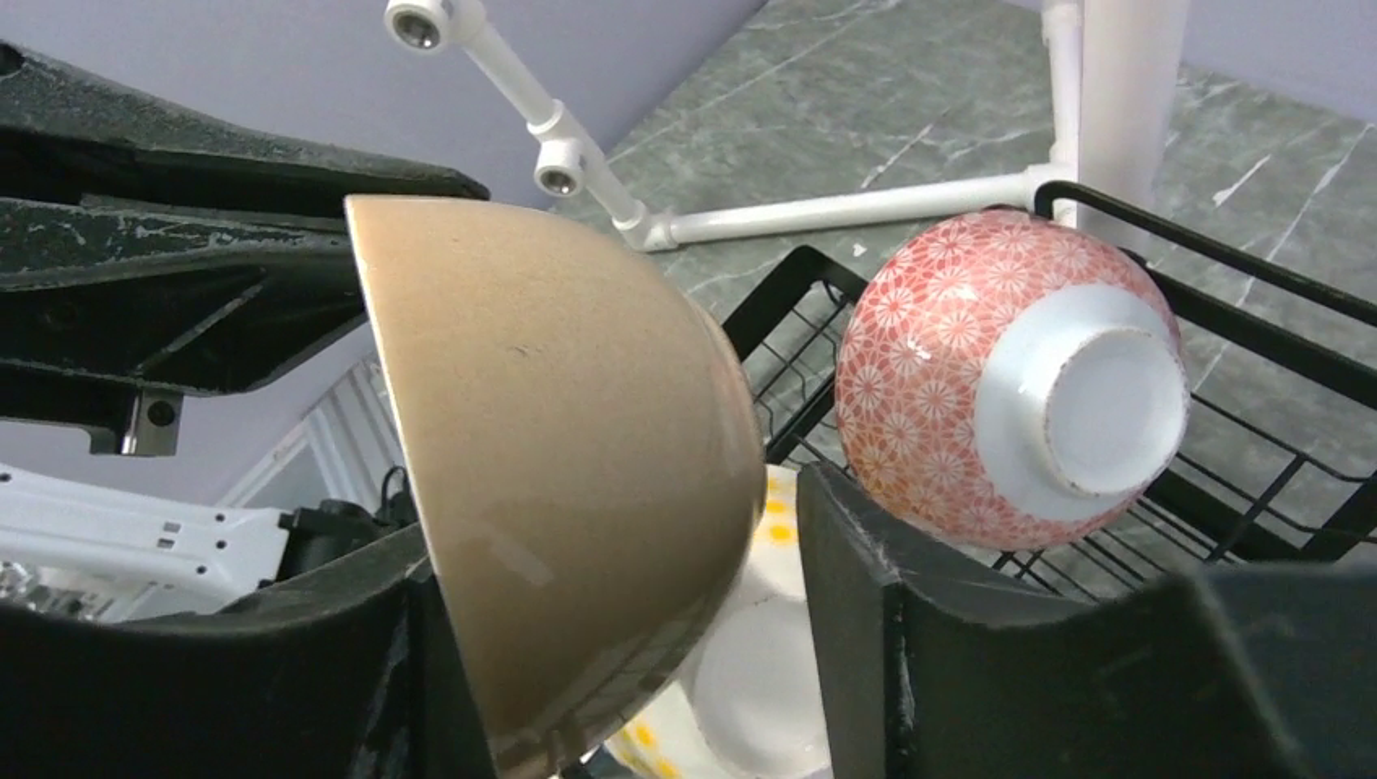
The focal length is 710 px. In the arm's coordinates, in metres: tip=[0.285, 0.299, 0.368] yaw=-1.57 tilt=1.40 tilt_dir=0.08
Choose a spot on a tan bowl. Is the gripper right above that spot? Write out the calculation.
Tan bowl: pixel (567, 471)
Spot straight below the gripper: (674, 474)
Offset right in the picture ≈ 0.009 m (measured in the arm's xy plane; from this camera angle, the point appears left of the landing spot)
Offset up in the picture ≈ -0.021 m
Picture right, in the arm's axes = (cos(yaw), sin(yaw)) = (cos(-1.57), sin(-1.57)) = (0.001, -1.000)
Picture up, in the arm's axes = (-sin(yaw), cos(yaw)) = (1.000, 0.001)
Move = offset right · picture right + offset up · picture up = 0.009 · (0.001, -1.000) + (-0.021) · (1.000, 0.001) = (-0.021, -0.009) m
New position = tip + move = (0.285, 0.299) + (-0.021, -0.009) = (0.264, 0.290) m
Distance to move = √((-0.021)² + (-0.009)²) = 0.023 m
Lined up (within 0.02 m)? 0.023 ≥ 0.02, so no
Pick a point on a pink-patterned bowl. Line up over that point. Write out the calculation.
Pink-patterned bowl: pixel (958, 343)
Spot straight below the gripper: (674, 474)
Offset right in the picture ≈ 0.060 m
Offset up in the picture ≈ 0.050 m
Picture right, in the arm's axes = (cos(yaw), sin(yaw)) = (cos(-1.57), sin(-1.57)) = (0.001, -1.000)
Picture up, in the arm's axes = (-sin(yaw), cos(yaw)) = (1.000, 0.001)
Move = offset right · picture right + offset up · picture up = 0.060 · (0.001, -1.000) + 0.050 · (1.000, 0.001) = (0.050, -0.060) m
New position = tip + move = (0.285, 0.299) + (0.050, -0.060) = (0.335, 0.239) m
Distance to move = √(0.050² + (-0.060)²) = 0.078 m
Lined up already (within 0.02 m)? 0.078 ≥ 0.02, so no
